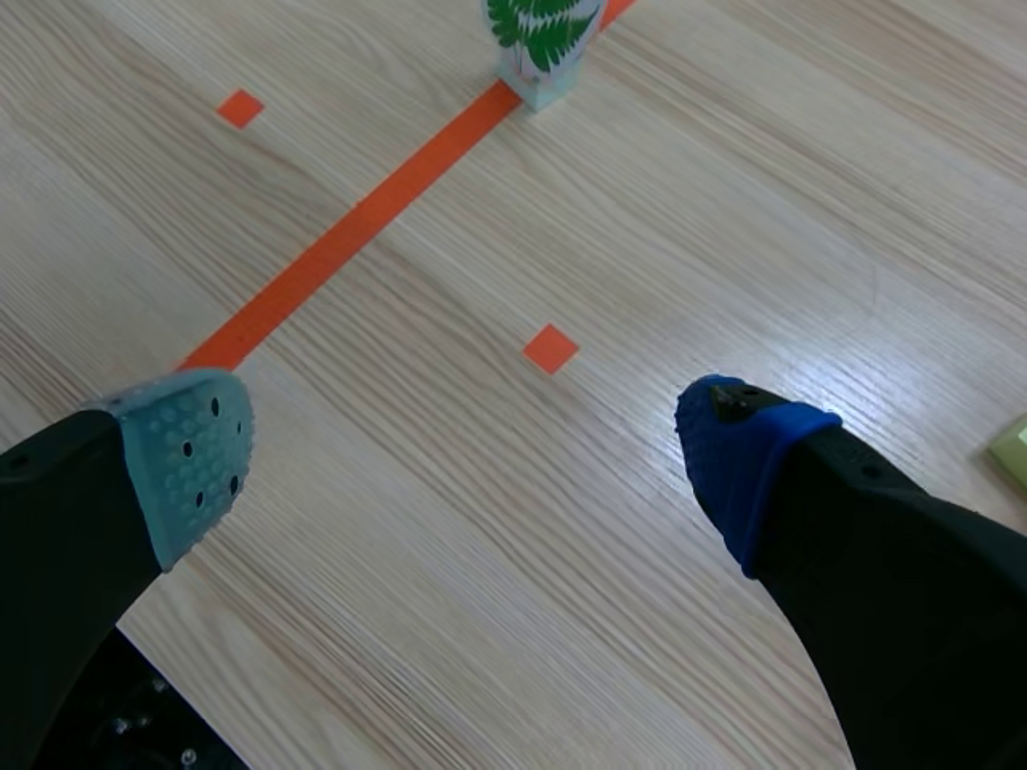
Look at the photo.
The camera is 27.7 centimetres above the table.
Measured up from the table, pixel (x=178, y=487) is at 17.6 centimetres.
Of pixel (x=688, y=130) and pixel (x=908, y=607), pixel (x=688, y=130) is lower.
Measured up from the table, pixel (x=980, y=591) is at 21.5 centimetres.
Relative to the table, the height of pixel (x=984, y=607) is 21.4 centimetres.
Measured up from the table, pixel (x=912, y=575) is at 20.7 centimetres.
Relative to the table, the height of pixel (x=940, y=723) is 20.4 centimetres.
